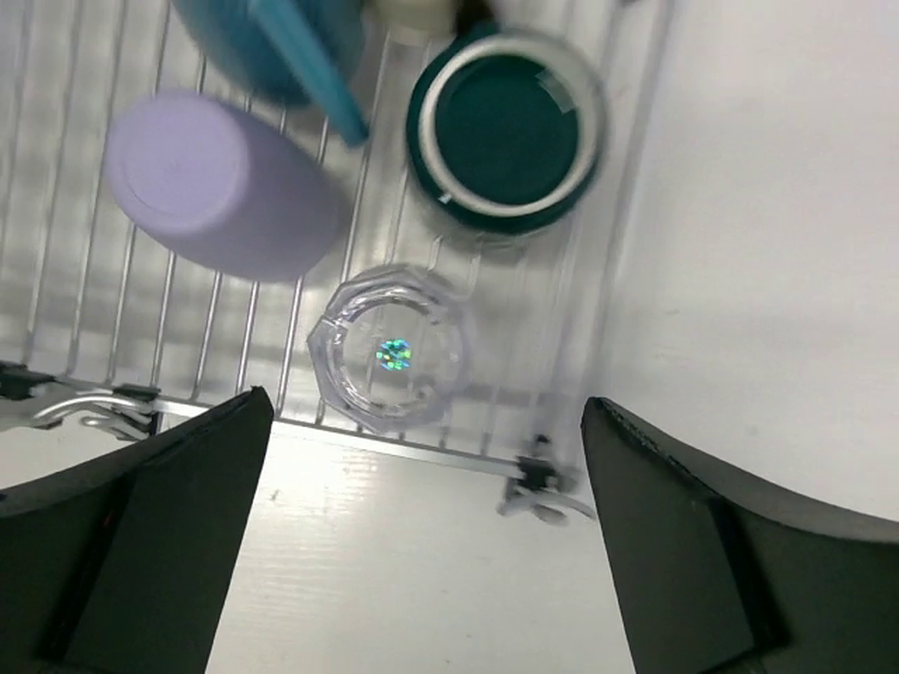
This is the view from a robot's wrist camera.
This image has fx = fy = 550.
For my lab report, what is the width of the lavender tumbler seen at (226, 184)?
About 6.2 cm, judging by the image.
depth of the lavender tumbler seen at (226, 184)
The depth is 19.5 cm.
